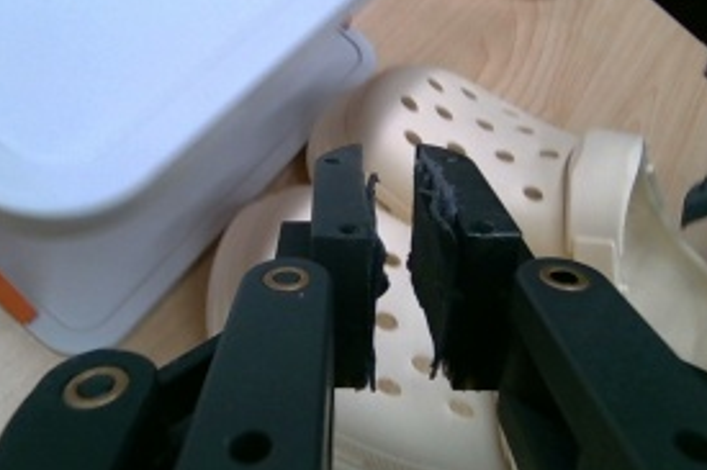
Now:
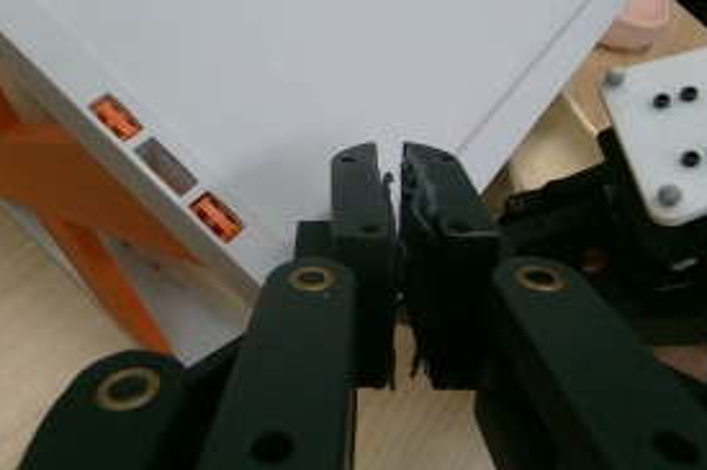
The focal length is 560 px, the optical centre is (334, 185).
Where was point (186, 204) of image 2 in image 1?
out of view
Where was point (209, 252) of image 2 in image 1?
out of view
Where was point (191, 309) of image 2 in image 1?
[57, 264]
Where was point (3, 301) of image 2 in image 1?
out of view
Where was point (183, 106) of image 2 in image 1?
out of view
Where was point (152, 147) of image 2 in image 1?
out of view
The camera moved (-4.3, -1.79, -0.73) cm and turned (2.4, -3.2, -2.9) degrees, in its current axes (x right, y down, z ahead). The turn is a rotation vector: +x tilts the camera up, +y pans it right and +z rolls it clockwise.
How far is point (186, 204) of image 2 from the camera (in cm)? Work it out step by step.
In image 1: out of view, so can't triangulate
Estimated depth ~ 10.1 cm
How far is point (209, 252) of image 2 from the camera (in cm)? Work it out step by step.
In image 1: out of view, so can't triangulate
Estimated depth ~ 10.3 cm
